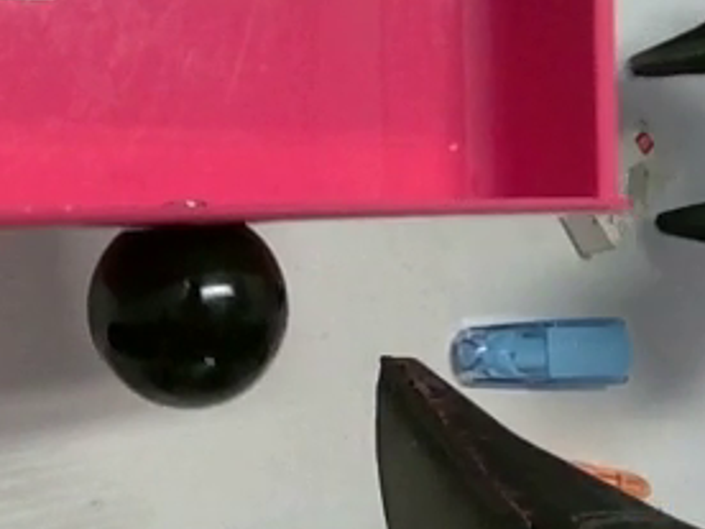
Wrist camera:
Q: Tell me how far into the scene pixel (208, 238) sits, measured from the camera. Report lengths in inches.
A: It's roughly 6.0 in from the lens.
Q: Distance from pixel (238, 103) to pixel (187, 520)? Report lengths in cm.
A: 16.4 cm or so.
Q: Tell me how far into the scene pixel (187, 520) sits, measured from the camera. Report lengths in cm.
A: Depth: 30.3 cm.
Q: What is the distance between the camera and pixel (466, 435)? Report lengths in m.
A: Around 0.111 m.
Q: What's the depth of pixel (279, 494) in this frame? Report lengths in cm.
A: Looks like 32.4 cm.
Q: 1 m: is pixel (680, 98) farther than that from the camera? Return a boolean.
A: false
